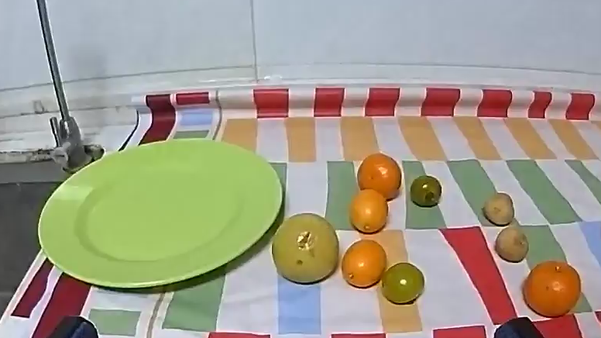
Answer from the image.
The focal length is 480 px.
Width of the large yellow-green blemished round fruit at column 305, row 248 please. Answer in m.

0.047 m

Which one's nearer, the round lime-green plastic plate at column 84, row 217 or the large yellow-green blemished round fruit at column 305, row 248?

the large yellow-green blemished round fruit

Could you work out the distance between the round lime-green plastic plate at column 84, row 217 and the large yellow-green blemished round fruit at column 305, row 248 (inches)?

8.6 in

